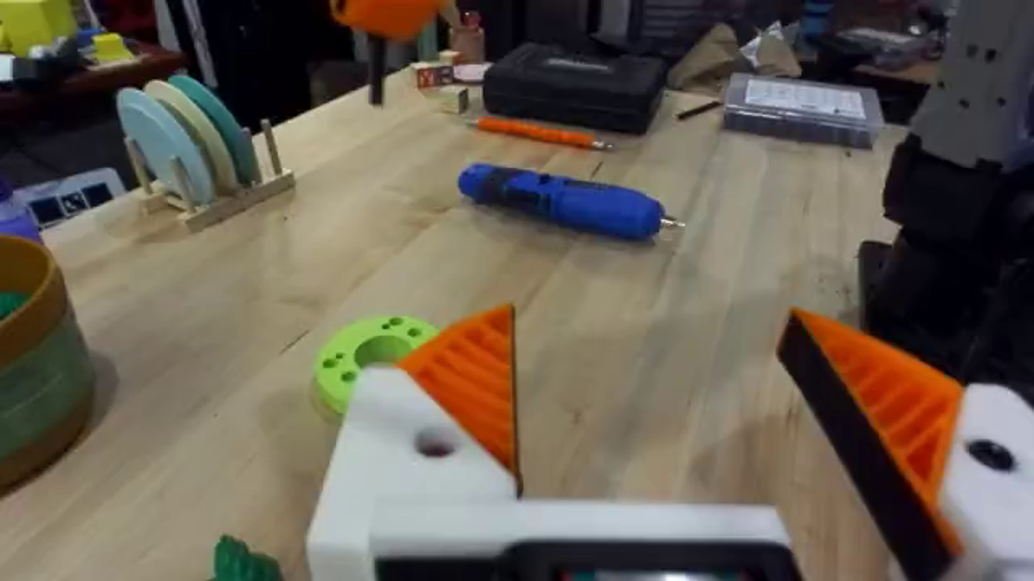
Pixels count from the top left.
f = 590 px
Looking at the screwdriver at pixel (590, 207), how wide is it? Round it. ~0.04 m.
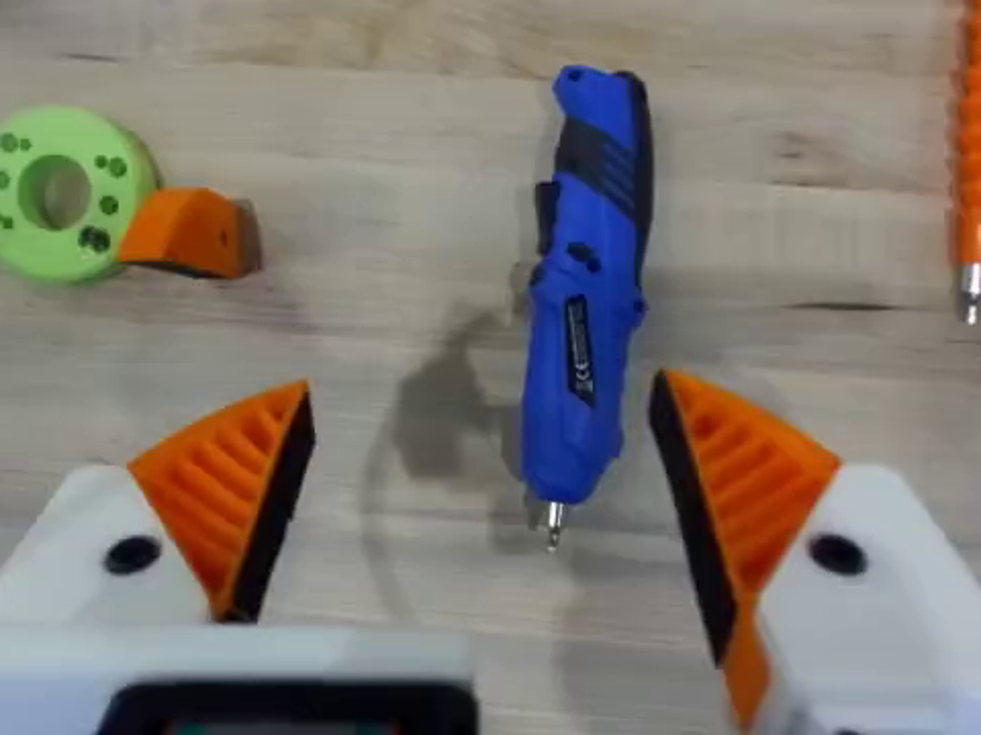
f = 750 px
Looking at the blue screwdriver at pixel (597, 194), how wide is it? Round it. ~0.05 m.
